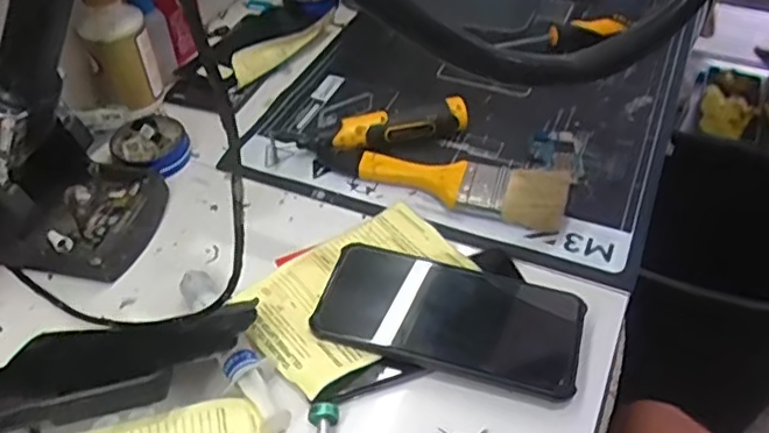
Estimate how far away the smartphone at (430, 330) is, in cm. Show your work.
Edge pixels: (324, 288), (579, 353)
Physical size across the line of sight: about 17.1 cm
Apparent size = sqrt((579 - 324)^2 + (353 - 288)^2) = 263 px
Focal length: about 670 px
Depth = focal length * physical size / apparent size = 670 * 17.1 / 263 = 43.6 cm
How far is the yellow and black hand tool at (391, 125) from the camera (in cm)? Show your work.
Edge pixels: (330, 141), (468, 114)
Physical size across the line of sight: about 11.9 cm
Apparent size = sqrt((468 - 330)^2 + (141 - 114)^2) = 141 px
Depth = focal length * physical size / apparent size = 670 * 11.9 / 141 = 56.5 cm
